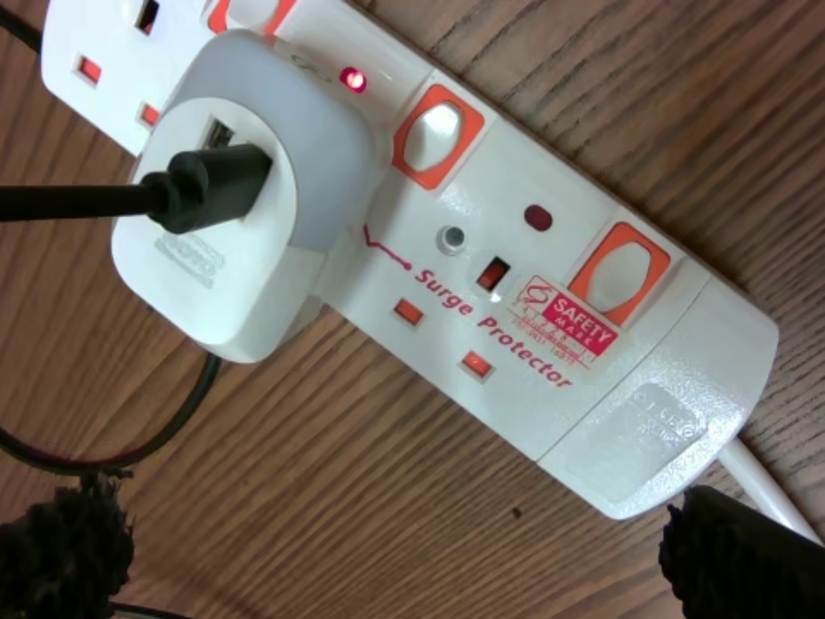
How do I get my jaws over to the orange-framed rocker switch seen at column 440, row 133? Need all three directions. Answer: Should be 0.3 in to the right, 2.1 in up and 2.5 in forward.
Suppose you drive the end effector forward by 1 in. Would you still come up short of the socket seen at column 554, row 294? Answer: Yep.
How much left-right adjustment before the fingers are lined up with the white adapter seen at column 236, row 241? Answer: Close to 1.4 in to the left.
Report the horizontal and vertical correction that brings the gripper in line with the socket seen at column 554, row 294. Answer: 1.3 in to the right and 0.7 in up to line up with the socket seen at column 554, row 294.
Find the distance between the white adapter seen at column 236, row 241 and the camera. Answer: Maybe 4.4 in.
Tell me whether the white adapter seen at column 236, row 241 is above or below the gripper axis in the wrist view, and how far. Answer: Target offset 1.5 in up.
